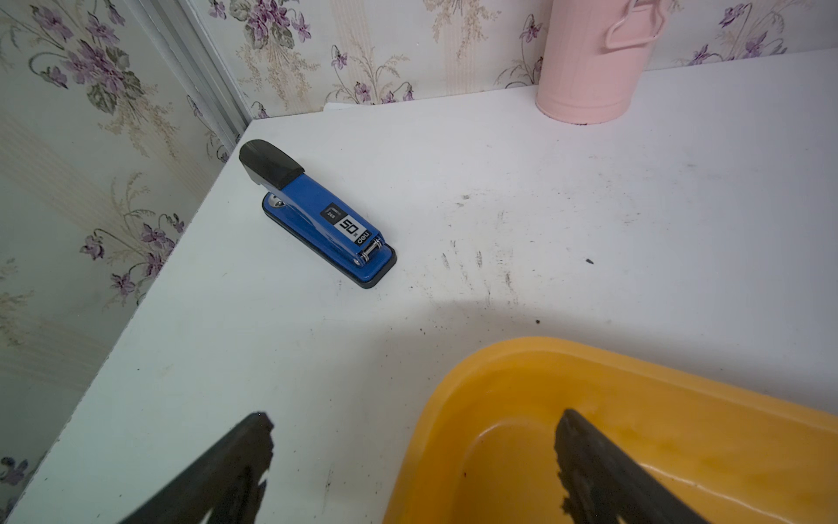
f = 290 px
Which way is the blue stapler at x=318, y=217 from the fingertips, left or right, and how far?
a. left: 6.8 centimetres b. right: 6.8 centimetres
a
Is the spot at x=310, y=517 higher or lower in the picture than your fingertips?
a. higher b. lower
b
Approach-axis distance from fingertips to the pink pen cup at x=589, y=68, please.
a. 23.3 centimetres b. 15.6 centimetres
a
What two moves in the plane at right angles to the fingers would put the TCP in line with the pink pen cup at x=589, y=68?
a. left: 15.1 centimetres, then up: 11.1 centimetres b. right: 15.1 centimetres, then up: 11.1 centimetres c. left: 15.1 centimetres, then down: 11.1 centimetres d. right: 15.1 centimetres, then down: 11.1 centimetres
b
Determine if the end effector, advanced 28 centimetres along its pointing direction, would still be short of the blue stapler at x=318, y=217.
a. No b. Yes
a
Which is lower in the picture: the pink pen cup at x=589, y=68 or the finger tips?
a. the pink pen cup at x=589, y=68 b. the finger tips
b
